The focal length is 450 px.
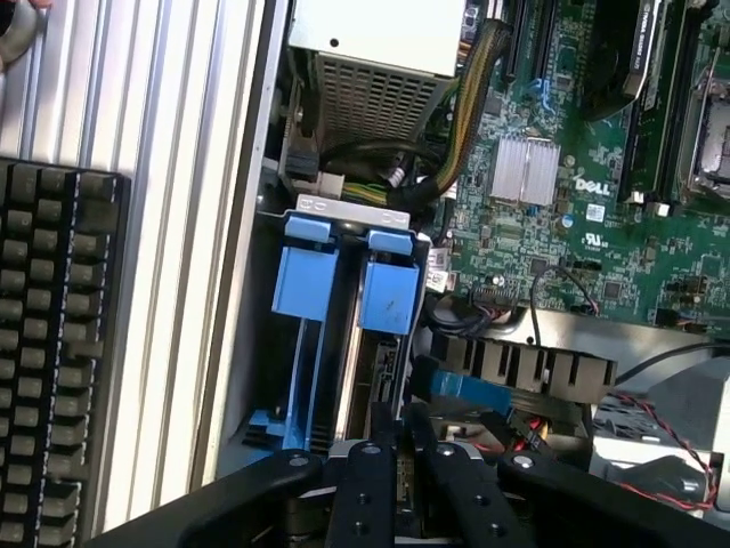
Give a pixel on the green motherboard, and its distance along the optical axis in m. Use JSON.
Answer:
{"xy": [592, 227], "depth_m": 0.325}

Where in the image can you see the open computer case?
(269, 137)

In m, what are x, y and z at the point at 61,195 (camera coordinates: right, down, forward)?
(-0.197, -0.054, 0.289)

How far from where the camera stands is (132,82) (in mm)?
323

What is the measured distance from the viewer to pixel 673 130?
0.319 meters

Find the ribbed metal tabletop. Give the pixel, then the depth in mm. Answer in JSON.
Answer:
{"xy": [170, 227], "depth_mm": 328}

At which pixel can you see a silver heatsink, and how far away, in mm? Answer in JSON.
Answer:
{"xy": [528, 171], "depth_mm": 311}

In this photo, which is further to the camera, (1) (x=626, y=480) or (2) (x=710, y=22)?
(2) (x=710, y=22)

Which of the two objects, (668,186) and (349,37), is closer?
(349,37)

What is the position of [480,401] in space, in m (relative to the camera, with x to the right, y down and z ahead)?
(0.060, 0.063, 0.231)

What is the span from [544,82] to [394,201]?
152mm

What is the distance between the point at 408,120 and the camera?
0.722 feet

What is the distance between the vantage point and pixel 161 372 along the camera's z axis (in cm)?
33.2

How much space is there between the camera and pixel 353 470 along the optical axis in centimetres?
9.9

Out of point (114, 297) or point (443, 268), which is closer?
point (443, 268)

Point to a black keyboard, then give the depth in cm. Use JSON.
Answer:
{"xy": [53, 343], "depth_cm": 29.1}

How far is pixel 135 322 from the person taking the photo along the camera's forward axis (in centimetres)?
32.8

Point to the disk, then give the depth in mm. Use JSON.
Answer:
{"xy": [382, 343], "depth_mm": 184}

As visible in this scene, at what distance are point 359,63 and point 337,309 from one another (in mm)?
109

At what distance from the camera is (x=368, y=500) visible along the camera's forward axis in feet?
0.287

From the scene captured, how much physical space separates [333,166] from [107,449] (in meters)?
0.264

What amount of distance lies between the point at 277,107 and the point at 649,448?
0.866ft

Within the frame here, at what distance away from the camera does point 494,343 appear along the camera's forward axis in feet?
0.824
